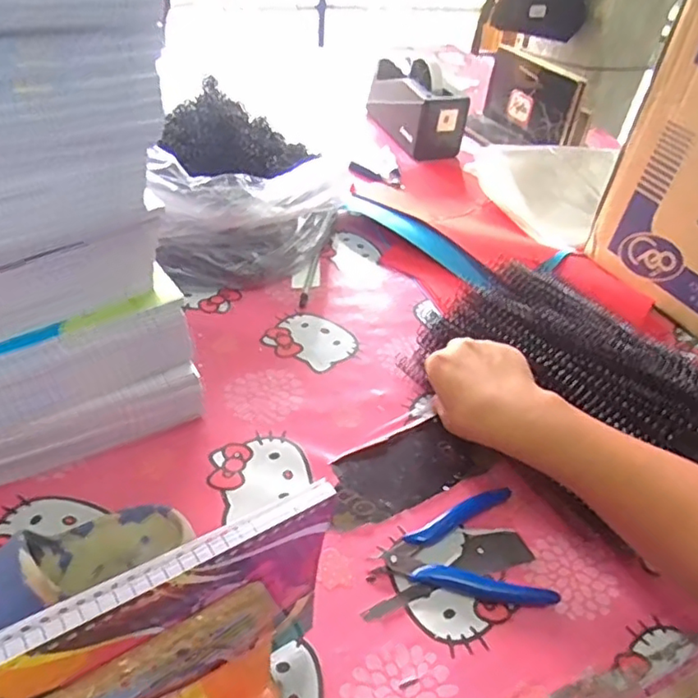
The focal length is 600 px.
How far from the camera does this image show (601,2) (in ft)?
6.183

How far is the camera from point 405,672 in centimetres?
35.7

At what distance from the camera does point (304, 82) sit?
189.4 cm

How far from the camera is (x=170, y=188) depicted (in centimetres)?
54.2

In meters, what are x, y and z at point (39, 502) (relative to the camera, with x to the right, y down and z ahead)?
(-0.217, 0.108, 0.420)

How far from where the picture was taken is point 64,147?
32.3cm

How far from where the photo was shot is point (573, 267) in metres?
0.679

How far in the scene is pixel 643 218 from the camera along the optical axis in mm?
652

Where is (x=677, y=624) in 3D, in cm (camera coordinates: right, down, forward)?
(21.7, 18.2, 39.5)

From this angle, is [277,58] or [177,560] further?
[277,58]

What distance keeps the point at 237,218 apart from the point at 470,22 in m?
1.871

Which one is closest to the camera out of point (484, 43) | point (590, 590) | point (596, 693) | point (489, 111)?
point (596, 693)

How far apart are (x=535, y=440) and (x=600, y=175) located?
0.546 metres

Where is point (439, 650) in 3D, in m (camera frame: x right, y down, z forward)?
(0.056, 0.186, 0.369)

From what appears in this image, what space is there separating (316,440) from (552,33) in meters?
1.931

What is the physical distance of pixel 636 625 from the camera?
1.288 ft

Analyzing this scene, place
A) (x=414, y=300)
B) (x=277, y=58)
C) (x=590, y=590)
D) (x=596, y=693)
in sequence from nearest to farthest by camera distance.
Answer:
1. (x=596, y=693)
2. (x=590, y=590)
3. (x=414, y=300)
4. (x=277, y=58)

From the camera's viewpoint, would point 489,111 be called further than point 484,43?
No

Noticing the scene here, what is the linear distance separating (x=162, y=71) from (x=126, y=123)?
1638mm

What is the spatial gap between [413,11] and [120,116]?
6.518ft

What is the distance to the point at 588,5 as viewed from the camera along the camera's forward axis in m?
1.853

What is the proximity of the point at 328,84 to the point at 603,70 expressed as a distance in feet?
3.158

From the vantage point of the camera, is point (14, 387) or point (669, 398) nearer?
point (14, 387)
